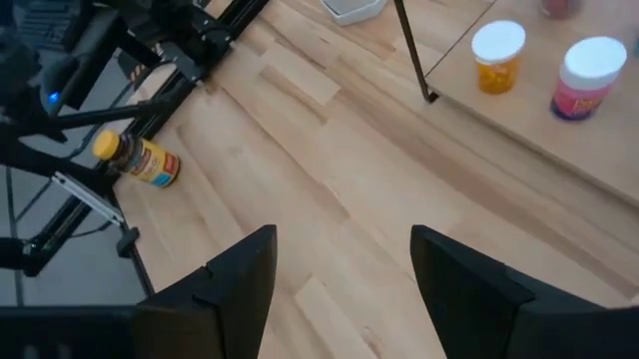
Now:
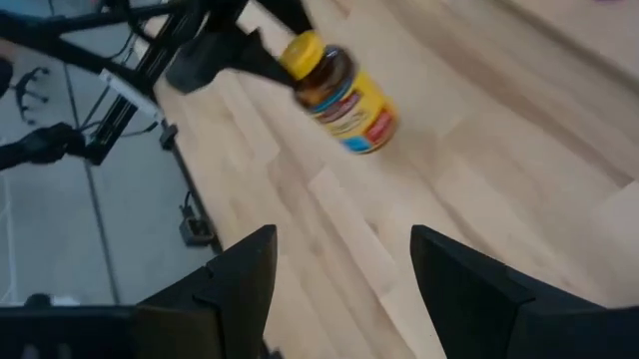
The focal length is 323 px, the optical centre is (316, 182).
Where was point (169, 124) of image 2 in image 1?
[129, 227]
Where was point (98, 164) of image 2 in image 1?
[34, 274]
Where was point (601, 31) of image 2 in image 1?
[573, 144]
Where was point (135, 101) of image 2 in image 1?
[89, 202]
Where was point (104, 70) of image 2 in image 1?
[57, 172]
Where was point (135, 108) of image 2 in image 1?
[89, 208]
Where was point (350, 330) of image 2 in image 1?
out of view
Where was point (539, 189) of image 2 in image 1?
hidden
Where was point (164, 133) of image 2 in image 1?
[123, 237]
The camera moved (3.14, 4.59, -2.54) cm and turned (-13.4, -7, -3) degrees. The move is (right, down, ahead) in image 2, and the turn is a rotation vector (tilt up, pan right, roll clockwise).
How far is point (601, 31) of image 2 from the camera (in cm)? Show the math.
Same point in image 1: (573, 144)
Lens distortion: small
Corrected for the turn = (573, 144) rotated by (13.4, 7, 3) degrees = (667, 71)
Shift in x = 667 - 601 = 66 px
Pixels from centre = 667 - 316 = 351 px
Depth = (focal length × move right - pixels from centre × move ahead) / shift = (323 × 3.14 - 351 × (-2.54)) / 66 = (1014.22 - (-891.54)) / 66 = 1905.76 / 66 = 28.9 cm
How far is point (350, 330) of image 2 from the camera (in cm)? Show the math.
Same point in image 1: out of view, so can't triangulate
Estimated depth ≈ 41.3 cm
